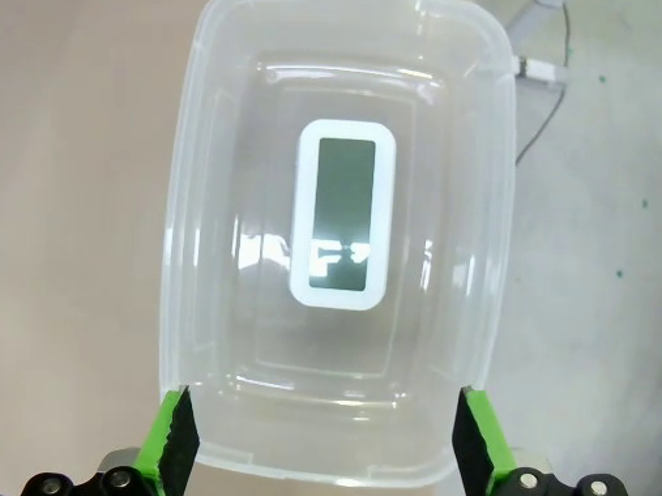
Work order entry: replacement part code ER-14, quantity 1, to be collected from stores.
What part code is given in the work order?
The part code given is ER-14.
Camera-to-pixel x=351, y=411 range?
Roughly 0.39m from the viewpoint.
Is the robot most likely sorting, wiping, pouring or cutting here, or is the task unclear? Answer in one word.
Unclear
How far off is pixel x=511, y=385 from whoever took this picture?
Depth: 1.31m.
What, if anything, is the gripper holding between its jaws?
The gripper isn't clearly holding anything, as its jaws are wide open.
Need to know the nearer one: pixel x=93, y=385 or pixel x=546, y=192.
pixel x=93, y=385
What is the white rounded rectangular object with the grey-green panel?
It looks like a small electronic device with a display, such as a digital clock or timer.
Let me know how far beyond the bin near x=474, y=202 pixel x=628, y=105 sits along the viewing direction.
About 0.95m further away.
